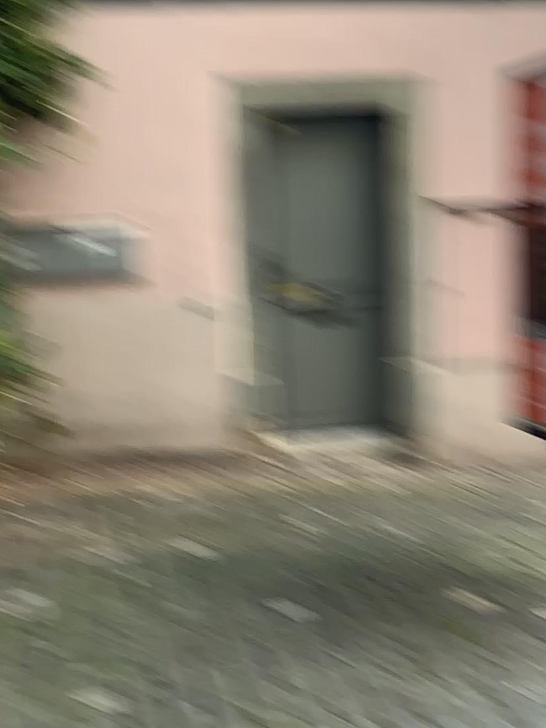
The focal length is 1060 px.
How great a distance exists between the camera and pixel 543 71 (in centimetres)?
369

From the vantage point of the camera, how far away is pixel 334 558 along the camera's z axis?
4.13m

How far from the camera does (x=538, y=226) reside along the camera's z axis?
3.73m

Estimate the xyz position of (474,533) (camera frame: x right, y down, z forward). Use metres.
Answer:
(0.85, 0.72, 4.48)

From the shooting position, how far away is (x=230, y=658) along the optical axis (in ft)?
10.3

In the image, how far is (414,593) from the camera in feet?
12.2

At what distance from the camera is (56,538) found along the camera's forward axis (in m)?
4.33

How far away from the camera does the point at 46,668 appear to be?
3.03 meters

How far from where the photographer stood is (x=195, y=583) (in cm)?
379

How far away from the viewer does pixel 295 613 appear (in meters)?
3.51
